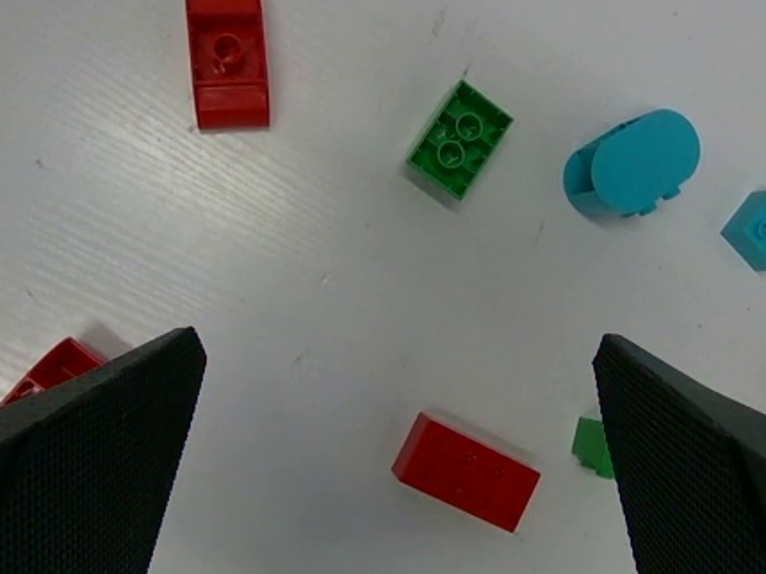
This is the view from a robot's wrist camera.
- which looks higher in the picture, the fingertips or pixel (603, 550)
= the fingertips
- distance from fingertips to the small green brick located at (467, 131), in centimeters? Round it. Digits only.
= 20
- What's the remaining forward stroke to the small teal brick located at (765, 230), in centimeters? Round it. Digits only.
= 17
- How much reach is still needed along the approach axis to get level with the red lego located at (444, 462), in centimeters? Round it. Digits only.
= 5
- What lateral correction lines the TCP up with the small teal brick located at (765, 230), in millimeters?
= 184 right
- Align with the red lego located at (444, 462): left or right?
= right
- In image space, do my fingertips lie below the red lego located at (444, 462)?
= no
